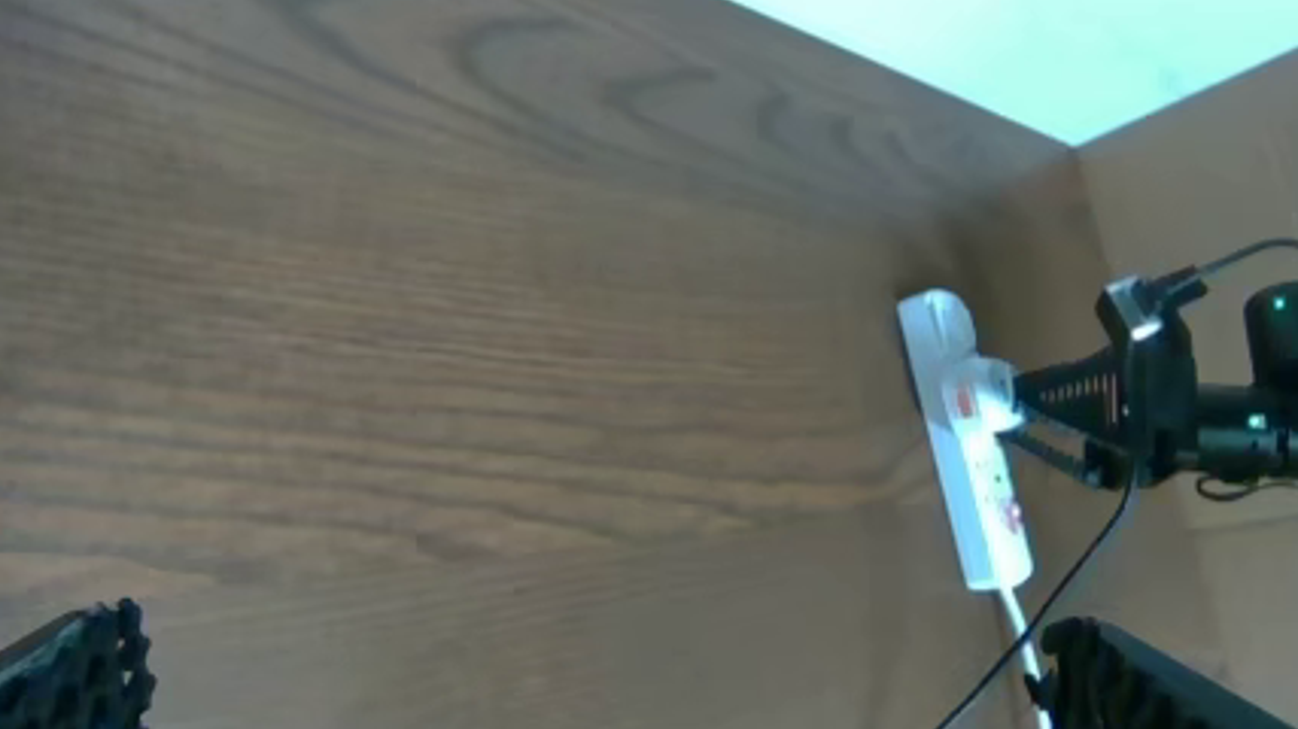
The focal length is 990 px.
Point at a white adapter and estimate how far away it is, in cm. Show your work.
Pixel: (965, 384)
Edge pixels: (938, 288), (1017, 585)
Size in pixels = sqrt((1017 - 938)**2 + (585 - 288)**2) = 307 px
Actual size ~ 21.0 cm
Depth = focal length * actual size / size in pixels = 990 * 21.0 / 307 = 67.7 cm
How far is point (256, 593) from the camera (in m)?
0.35
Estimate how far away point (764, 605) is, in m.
0.53
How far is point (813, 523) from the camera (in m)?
0.57
